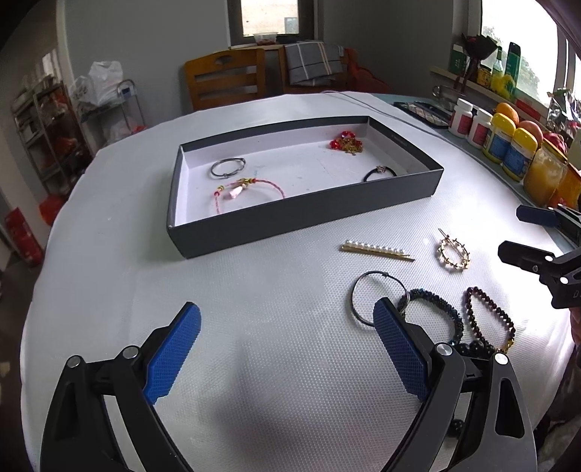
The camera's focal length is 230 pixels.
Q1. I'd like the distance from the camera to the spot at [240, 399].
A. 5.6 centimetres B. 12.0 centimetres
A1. B

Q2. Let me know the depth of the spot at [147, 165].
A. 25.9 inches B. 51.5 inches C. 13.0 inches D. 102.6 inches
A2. C

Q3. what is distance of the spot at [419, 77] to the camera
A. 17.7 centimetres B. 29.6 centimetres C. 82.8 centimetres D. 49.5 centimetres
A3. C

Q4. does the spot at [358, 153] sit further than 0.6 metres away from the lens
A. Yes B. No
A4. B

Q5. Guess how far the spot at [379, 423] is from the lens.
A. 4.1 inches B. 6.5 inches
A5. A

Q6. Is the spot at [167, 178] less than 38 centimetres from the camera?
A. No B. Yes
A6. B

